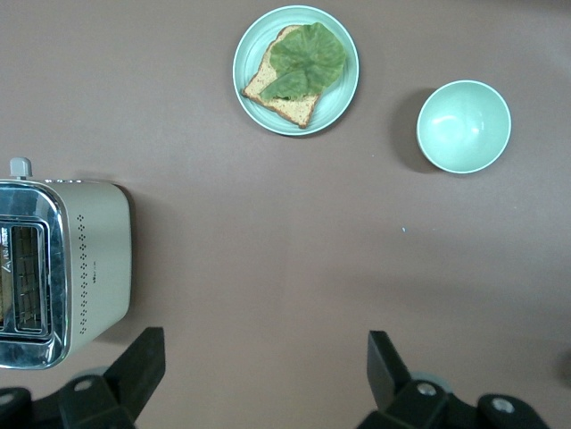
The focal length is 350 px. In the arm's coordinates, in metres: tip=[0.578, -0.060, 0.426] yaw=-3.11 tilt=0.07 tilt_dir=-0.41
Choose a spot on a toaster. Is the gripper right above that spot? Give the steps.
Toaster: pixel (64, 228)
Spot straight below the gripper: (298, 240)
Offset right in the image ≈ -0.291 m
Offset up in the image ≈ 0.040 m
Image right, in the arm's axes = (cos(yaw), sin(yaw)) = (cos(-3.11), sin(-3.11)) = (-1.000, -0.032)
Image up, in the arm's axes = (-sin(yaw), cos(yaw)) = (0.032, -1.000)
Move = offset right × image right + offset up × image up = -0.291 × (-1.000, -0.032) + 0.040 × (0.032, -1.000) = (0.292, -0.031) m
Target = tip + move = (0.578, -0.060) + (0.292, -0.031) = (0.870, -0.091) m
Distance to move = √(0.292² + (-0.031)²) = 0.294 m
Lined up (within 0.02 m)? 0.294 ≥ 0.02, so no
